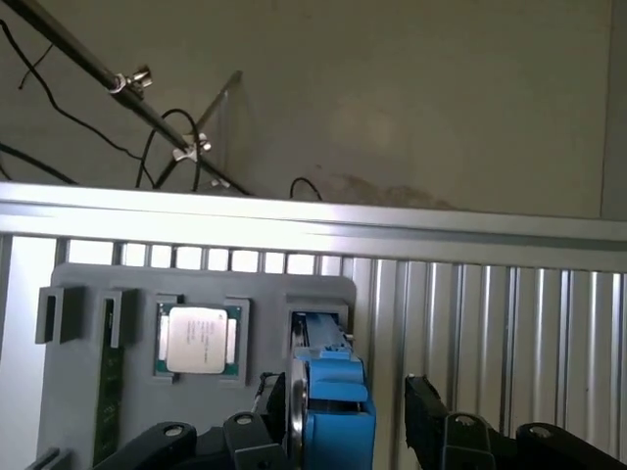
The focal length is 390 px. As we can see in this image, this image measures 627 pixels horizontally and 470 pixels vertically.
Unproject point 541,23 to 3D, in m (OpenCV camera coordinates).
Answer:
(0.723, -0.686, 1.206)

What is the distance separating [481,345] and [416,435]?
187 millimetres

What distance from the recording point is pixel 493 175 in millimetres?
1162

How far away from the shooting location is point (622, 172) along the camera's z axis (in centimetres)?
110.9

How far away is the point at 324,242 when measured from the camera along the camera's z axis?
275mm

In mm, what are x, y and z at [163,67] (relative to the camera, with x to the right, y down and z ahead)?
(-445, -514, 1138)

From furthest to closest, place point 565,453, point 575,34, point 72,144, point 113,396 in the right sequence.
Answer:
point 575,34
point 72,144
point 113,396
point 565,453

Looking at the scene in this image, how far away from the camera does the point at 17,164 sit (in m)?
1.099

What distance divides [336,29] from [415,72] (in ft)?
0.908

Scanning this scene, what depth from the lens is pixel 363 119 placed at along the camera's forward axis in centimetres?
115.5

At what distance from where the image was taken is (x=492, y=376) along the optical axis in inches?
10.85

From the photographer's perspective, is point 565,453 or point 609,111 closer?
point 565,453

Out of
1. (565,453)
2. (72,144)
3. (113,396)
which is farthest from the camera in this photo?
(72,144)

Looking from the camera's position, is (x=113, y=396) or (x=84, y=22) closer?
(x=113, y=396)

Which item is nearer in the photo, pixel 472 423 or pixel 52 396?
pixel 472 423

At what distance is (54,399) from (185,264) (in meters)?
0.127

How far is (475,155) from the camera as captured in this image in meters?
1.164

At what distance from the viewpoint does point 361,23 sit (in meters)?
1.178

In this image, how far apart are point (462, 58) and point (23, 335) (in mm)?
1301

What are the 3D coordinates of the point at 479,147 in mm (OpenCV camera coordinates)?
(507, -281, 1166)

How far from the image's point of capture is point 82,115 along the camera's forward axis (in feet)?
3.672

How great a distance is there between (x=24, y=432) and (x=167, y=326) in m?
0.127

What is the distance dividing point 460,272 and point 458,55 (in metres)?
1.140
